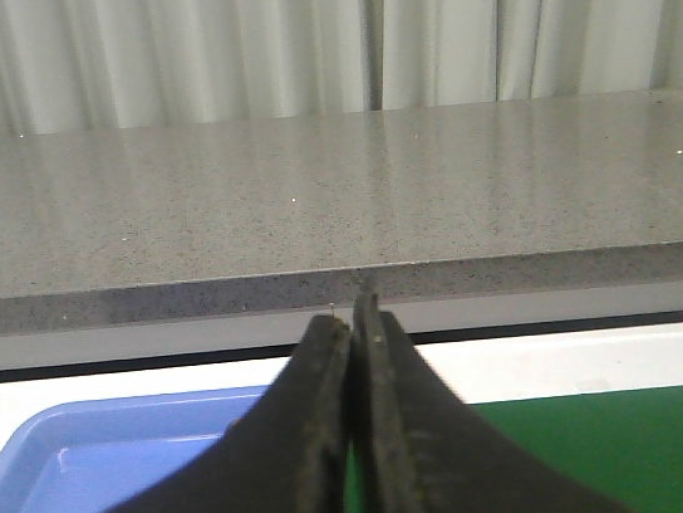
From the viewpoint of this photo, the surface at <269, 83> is 45.1 in away.
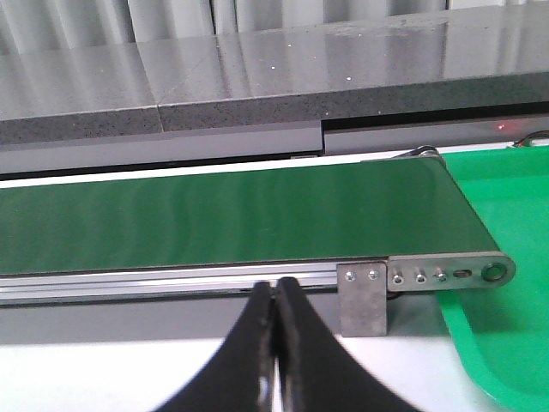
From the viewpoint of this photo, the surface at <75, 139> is 24.1 in away.
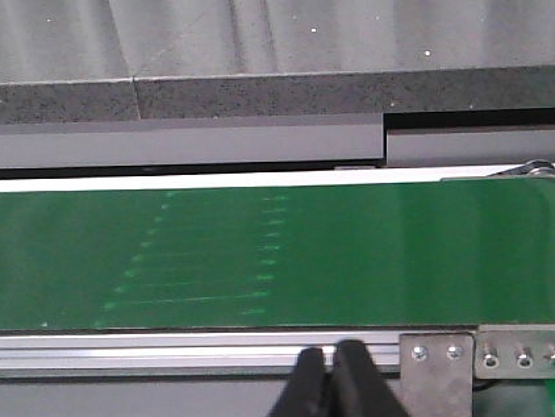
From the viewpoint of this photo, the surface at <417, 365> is 11.6 in away.
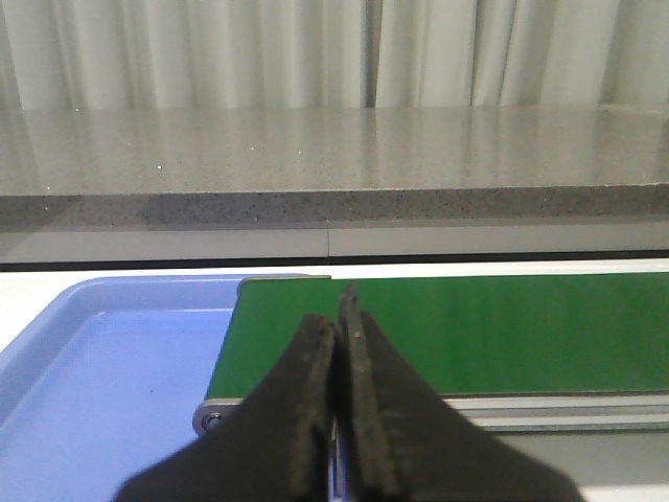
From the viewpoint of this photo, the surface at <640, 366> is 12.8 in away.
